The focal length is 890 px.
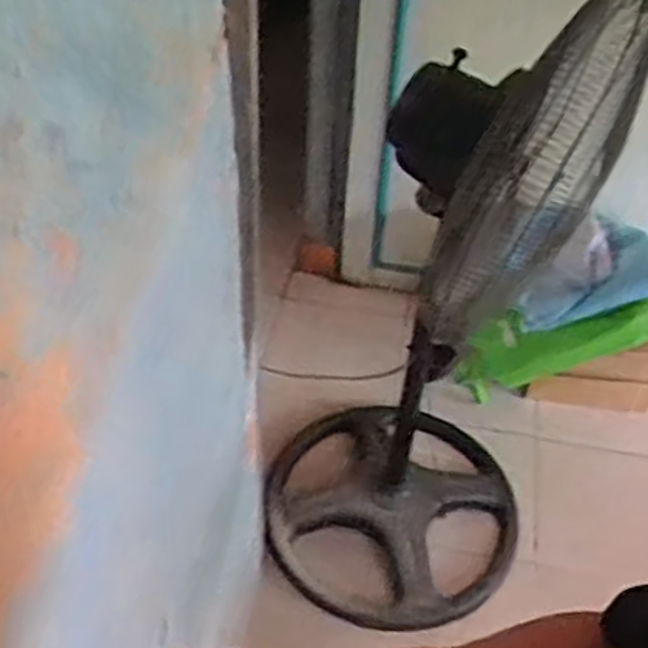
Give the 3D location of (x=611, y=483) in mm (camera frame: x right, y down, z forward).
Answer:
(573, 318, 1799)

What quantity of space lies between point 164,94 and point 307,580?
112.0cm

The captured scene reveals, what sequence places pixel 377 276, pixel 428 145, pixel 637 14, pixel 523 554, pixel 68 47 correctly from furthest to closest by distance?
pixel 377 276, pixel 523 554, pixel 428 145, pixel 637 14, pixel 68 47

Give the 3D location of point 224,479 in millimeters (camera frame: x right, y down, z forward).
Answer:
(-165, 257, 1488)

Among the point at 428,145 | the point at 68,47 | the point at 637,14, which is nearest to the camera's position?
the point at 68,47

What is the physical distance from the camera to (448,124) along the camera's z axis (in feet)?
3.651

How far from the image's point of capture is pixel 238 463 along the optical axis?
1484mm

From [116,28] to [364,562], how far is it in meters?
1.266

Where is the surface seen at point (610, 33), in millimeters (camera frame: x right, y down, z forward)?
(309, -314, 960)

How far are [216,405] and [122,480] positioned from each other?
19.2 centimetres

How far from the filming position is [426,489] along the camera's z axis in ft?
5.620

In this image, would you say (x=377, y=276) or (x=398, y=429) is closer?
(x=398, y=429)

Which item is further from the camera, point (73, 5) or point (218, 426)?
point (218, 426)

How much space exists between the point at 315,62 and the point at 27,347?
1.530 meters

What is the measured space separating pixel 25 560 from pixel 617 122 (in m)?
0.904

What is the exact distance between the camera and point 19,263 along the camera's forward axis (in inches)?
18.61

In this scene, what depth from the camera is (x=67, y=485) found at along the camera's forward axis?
1.942ft

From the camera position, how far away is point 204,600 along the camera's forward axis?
1.464 meters

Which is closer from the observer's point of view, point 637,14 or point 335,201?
point 637,14

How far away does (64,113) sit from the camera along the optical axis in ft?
1.636

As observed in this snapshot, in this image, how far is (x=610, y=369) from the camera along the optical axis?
1924mm

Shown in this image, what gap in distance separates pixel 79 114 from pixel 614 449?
61.74 inches

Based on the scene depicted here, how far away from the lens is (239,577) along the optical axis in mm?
1521
